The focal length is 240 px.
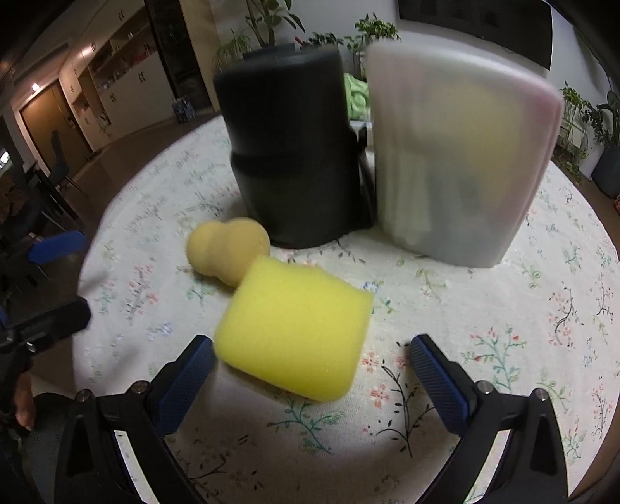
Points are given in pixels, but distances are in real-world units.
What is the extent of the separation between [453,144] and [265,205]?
0.105 m

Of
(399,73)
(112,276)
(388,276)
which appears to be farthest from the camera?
(112,276)

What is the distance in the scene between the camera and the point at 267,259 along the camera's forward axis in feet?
0.393

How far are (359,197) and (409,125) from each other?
6.3 cm

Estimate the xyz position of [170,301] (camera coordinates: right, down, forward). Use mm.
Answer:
(-99, 23, 146)

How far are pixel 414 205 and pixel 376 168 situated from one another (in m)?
0.031

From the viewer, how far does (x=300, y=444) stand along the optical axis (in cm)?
9.2

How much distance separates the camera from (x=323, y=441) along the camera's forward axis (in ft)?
0.301

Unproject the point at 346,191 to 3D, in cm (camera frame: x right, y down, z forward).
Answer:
(2.1, -4.5, 13.2)

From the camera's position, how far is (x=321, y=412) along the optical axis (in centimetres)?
10.0

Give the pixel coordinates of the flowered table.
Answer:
(542,310)

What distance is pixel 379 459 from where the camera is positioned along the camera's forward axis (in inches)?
3.24

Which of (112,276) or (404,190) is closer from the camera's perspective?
(404,190)

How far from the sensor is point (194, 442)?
0.093 meters

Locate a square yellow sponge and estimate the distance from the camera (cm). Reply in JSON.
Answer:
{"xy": [293, 330], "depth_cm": 9.4}

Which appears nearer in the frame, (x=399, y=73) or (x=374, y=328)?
(x=399, y=73)

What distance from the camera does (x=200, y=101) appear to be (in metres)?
1.776

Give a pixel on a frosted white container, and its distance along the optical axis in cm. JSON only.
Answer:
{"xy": [457, 167], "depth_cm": 8.6}

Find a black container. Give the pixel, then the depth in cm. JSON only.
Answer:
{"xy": [294, 163], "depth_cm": 10.9}

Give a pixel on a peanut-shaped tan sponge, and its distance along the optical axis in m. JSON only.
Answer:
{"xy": [226, 248], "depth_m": 0.119}

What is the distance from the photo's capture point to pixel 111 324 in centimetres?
14.0

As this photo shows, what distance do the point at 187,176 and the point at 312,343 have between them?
9.73 inches
